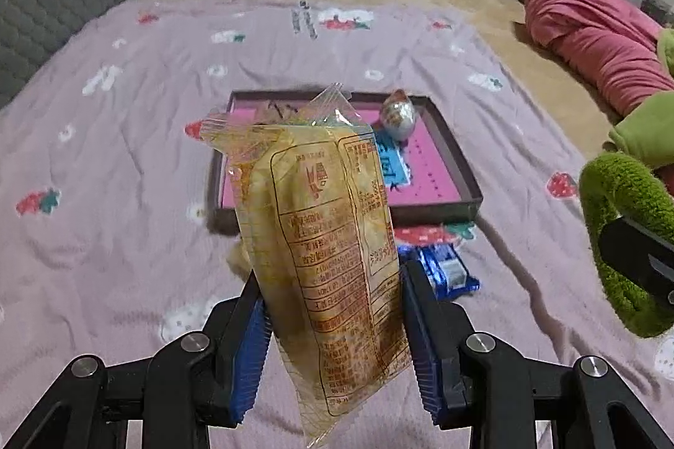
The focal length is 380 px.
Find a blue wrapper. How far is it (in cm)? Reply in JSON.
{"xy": [449, 278], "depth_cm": 34.0}
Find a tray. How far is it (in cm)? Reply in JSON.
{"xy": [439, 161], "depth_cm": 51.7}
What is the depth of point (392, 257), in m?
0.110
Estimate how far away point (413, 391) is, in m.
0.270
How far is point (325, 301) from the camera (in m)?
0.092
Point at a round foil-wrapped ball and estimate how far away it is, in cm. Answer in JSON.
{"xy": [398, 116], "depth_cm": 51.4}
